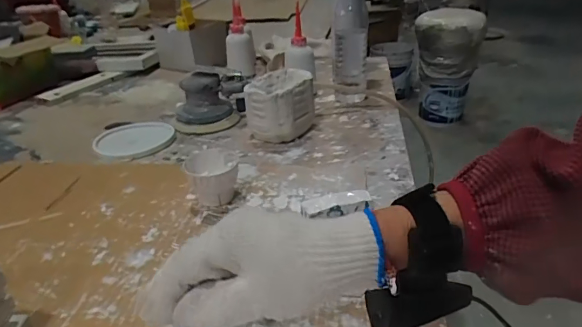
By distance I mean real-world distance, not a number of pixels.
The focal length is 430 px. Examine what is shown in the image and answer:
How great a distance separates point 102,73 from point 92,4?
1.061 m

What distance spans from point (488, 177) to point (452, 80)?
252.2cm

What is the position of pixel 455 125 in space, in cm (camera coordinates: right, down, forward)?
(105.7, -24.4, 276.6)

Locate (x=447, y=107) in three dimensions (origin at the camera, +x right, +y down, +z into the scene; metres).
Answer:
(0.966, -0.348, 2.659)

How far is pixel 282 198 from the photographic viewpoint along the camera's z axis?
510 mm

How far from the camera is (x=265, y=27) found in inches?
65.67

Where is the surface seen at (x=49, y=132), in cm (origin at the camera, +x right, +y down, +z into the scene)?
(-41.7, -5.4, 74.7)

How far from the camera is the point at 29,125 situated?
0.783m

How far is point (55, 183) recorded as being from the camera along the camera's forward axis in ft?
1.878

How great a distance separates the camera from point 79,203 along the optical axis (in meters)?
0.524

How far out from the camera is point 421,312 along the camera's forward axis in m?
0.288

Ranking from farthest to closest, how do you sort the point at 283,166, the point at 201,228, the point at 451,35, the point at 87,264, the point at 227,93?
the point at 451,35
the point at 227,93
the point at 283,166
the point at 201,228
the point at 87,264

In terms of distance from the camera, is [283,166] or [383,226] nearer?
[383,226]

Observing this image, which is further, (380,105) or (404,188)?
(380,105)

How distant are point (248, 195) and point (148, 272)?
0.151m

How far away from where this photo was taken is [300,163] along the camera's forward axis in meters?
0.595

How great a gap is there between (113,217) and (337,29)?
0.505m

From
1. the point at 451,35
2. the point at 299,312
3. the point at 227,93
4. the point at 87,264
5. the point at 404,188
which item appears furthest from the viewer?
the point at 451,35

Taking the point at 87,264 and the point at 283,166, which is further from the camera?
the point at 283,166

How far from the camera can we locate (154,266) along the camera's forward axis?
0.415 m

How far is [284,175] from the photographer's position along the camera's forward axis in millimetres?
561

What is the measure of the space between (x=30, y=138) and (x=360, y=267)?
68.4 cm

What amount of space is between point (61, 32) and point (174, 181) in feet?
3.887
